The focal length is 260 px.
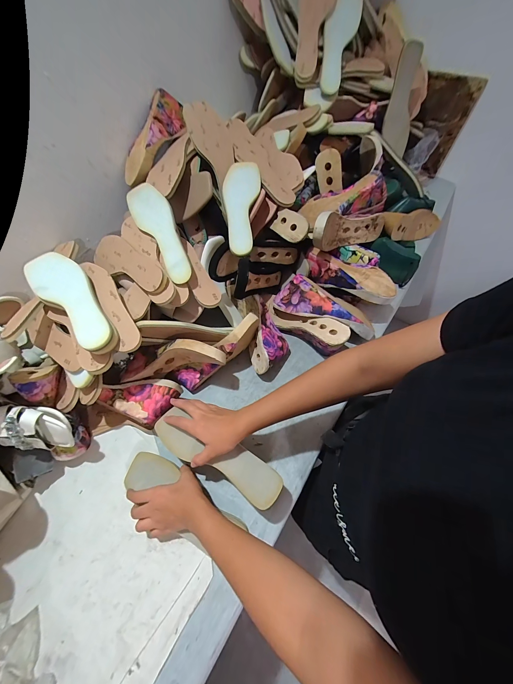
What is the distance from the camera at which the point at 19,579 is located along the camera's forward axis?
431mm

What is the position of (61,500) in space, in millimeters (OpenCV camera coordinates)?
(-364, 297, 478)

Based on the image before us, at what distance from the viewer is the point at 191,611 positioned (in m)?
0.40

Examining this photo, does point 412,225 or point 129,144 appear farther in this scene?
point 412,225

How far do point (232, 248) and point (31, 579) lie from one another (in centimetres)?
68.8

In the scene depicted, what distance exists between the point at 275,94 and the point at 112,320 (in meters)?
0.86

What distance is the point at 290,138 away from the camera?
2.291 ft

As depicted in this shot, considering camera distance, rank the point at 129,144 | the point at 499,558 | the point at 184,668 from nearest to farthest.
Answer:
the point at 499,558 → the point at 184,668 → the point at 129,144

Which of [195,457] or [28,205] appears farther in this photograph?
[28,205]

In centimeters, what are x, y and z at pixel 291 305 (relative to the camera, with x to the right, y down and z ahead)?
(8.1, -8.4, 59.3)

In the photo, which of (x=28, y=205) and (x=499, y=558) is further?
(x=28, y=205)

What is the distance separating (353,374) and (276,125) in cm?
74.5

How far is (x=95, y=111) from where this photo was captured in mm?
517

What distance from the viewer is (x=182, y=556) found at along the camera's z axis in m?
0.43

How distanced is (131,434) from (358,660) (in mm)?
474

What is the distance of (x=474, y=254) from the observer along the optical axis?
3.720 ft

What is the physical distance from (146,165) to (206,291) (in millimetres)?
322

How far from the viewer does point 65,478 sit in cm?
49.8

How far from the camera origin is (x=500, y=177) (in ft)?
3.21

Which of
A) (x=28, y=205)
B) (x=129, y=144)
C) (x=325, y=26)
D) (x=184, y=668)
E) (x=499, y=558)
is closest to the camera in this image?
(x=499, y=558)

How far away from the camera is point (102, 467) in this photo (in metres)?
0.50

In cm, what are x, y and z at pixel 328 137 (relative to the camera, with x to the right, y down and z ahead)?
(19.3, -54.4, 68.0)

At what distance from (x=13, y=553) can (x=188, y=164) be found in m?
0.85
